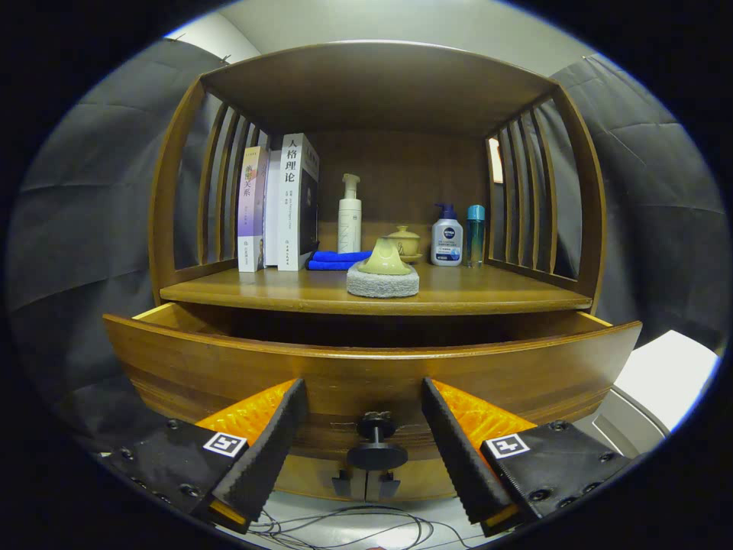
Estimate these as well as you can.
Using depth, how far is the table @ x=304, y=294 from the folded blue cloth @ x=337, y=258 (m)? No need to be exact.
0.16 m
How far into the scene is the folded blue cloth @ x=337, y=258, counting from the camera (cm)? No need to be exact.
39 cm
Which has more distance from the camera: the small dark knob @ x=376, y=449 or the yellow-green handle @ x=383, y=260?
the yellow-green handle
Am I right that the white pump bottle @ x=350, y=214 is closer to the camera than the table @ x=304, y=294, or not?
no
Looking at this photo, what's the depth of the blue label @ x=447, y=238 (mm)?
459 mm
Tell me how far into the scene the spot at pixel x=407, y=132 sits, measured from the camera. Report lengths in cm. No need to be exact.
51 cm
